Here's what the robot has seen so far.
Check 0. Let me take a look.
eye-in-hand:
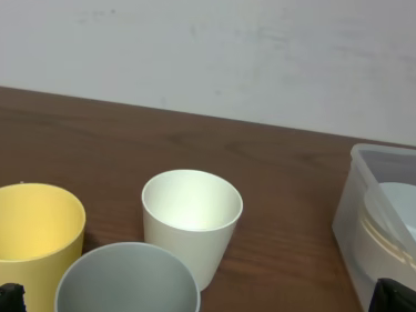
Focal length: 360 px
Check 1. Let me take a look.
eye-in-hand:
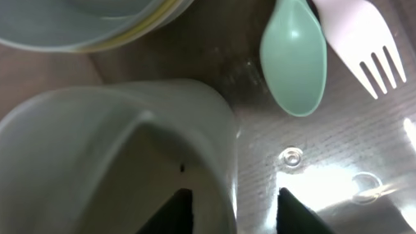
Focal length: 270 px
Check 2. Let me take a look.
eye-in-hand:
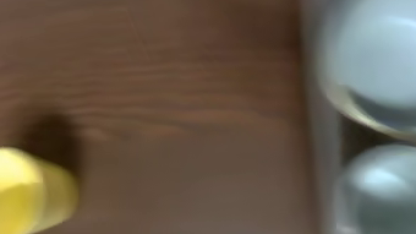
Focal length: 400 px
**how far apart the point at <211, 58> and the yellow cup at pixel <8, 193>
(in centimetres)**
~22.7 cm

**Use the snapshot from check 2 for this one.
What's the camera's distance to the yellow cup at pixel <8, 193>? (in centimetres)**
~34.7 cm

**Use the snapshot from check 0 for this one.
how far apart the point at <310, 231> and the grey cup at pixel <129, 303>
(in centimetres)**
~22.7 cm

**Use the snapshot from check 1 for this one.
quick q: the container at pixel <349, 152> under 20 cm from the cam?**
Yep

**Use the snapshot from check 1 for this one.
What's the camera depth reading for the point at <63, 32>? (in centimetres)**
~11.6 cm

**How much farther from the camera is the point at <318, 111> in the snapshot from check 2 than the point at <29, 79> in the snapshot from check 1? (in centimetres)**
18.5 cm

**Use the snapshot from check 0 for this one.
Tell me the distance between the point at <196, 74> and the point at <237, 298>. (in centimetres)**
~38.2 cm

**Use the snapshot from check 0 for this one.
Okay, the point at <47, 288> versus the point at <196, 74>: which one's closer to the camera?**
The point at <47, 288>

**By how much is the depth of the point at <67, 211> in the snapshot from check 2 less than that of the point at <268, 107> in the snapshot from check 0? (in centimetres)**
24.0 cm

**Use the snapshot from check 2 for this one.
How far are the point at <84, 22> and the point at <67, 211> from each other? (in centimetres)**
~19.7 cm

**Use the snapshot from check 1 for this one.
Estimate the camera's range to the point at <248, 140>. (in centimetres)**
~15.4 cm

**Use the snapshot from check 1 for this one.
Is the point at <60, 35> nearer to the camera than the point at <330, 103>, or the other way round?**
The point at <60, 35>

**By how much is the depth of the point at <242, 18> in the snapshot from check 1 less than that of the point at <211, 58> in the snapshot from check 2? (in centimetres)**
25.0 cm

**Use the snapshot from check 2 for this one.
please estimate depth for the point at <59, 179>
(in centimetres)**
~35.1 cm

